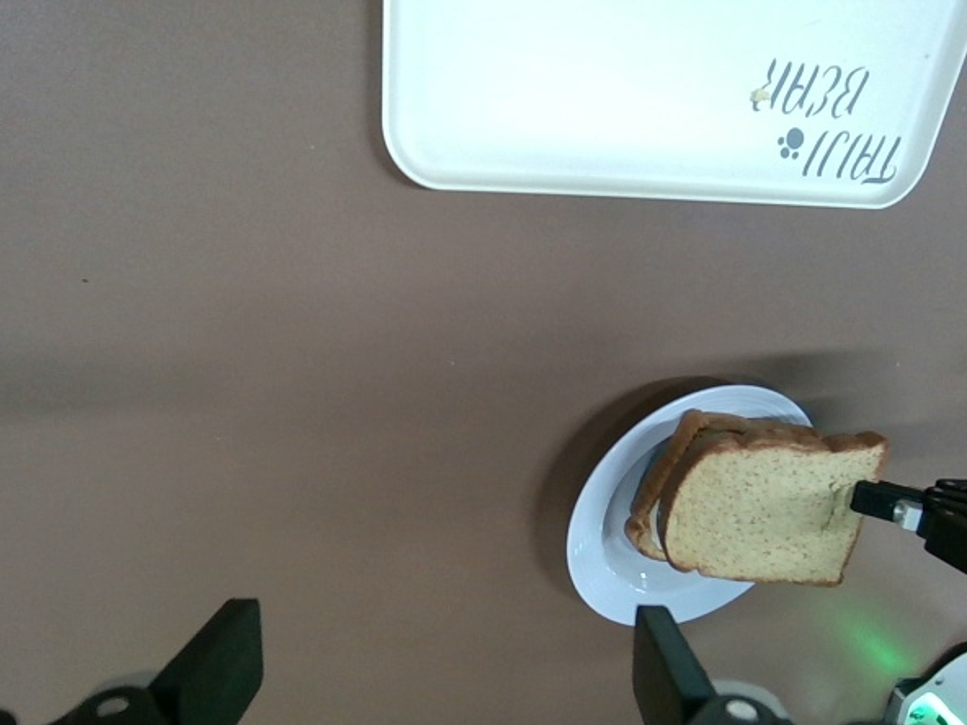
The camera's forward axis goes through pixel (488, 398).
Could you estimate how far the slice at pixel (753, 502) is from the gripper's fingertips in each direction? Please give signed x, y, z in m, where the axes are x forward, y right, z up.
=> (0.278, 0.196, -0.010)
